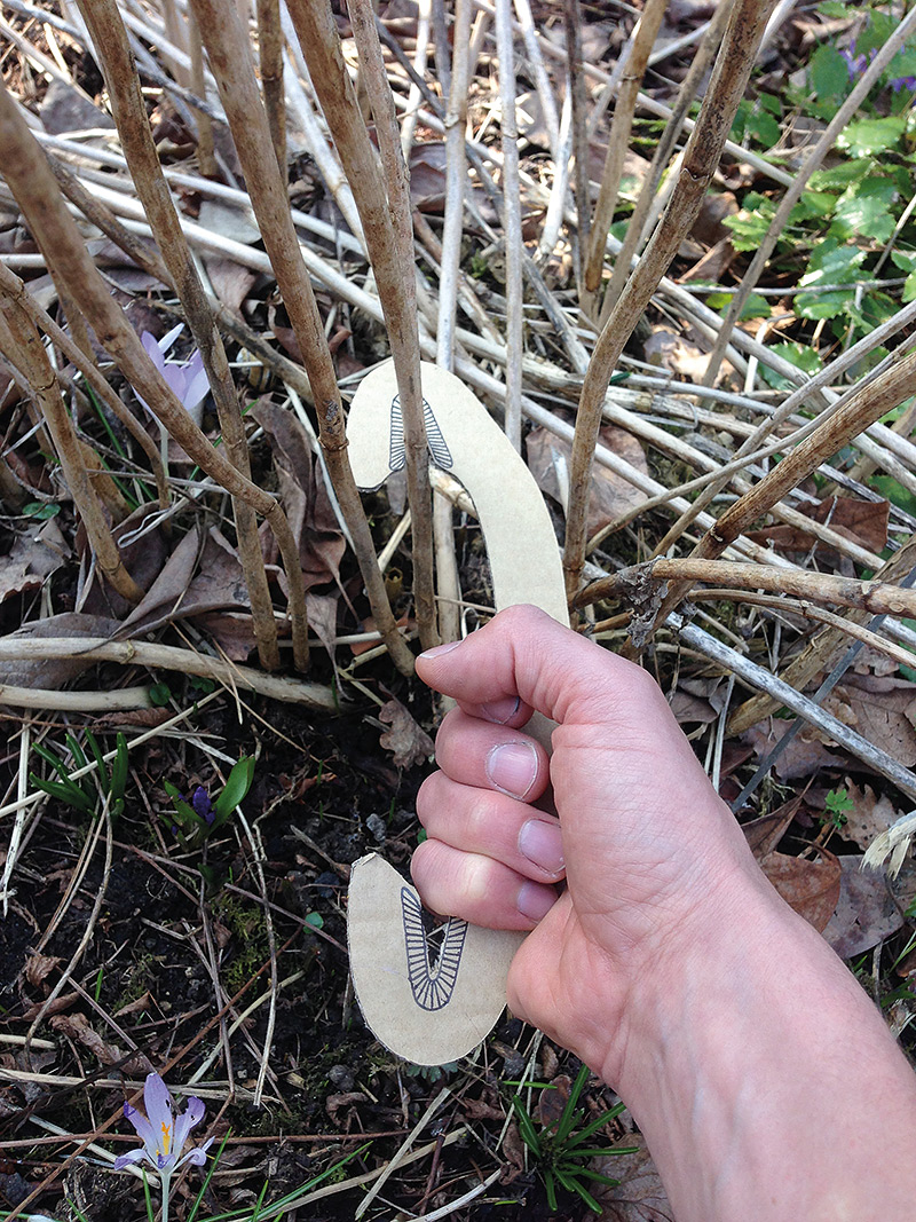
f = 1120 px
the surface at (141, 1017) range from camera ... 16.0 in
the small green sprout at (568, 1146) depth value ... 15.5 in
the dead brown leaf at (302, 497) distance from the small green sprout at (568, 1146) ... 10.6 in
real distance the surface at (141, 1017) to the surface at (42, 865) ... 2.8 in
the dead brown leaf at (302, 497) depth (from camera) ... 18.6 in
